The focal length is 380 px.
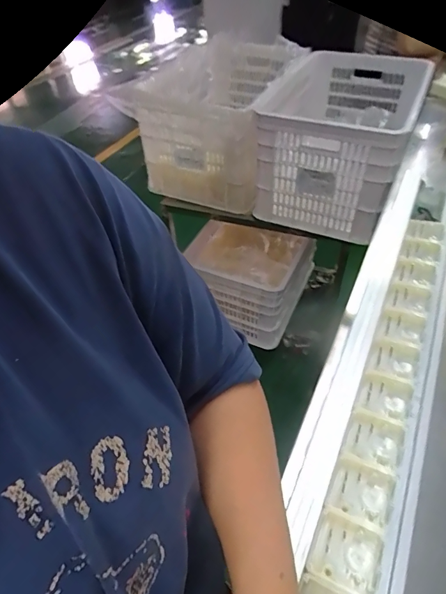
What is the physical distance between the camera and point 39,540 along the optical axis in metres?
0.188

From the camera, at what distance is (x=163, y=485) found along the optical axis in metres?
0.229

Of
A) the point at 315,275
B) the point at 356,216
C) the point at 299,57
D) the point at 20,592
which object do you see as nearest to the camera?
the point at 20,592

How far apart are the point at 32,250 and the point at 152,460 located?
13.4 cm

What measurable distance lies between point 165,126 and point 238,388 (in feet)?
3.183

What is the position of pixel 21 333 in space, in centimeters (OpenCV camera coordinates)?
(-9.5, 1.7, 18.1)

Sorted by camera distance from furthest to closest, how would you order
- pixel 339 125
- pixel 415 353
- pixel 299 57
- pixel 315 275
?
pixel 315 275
pixel 299 57
pixel 339 125
pixel 415 353

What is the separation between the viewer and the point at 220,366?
1.049 ft

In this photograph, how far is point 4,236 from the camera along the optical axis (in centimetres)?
18.3

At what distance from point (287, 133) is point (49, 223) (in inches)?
35.01

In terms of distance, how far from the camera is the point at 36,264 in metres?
0.190

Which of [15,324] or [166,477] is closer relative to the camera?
[15,324]

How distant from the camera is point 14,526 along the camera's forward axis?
18.2 centimetres

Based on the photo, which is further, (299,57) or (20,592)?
(299,57)

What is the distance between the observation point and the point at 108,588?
197 mm

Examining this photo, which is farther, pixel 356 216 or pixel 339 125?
pixel 356 216

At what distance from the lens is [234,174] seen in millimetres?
1117

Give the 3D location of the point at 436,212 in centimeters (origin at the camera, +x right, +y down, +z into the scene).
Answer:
(37.9, -15.0, 68.1)

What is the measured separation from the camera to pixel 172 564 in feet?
0.840

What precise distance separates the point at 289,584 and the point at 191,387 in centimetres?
14.8

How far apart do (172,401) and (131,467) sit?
0.051 meters

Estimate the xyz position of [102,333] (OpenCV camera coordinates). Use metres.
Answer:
(-0.066, 0.020, 0.212)

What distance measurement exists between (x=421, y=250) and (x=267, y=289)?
693mm
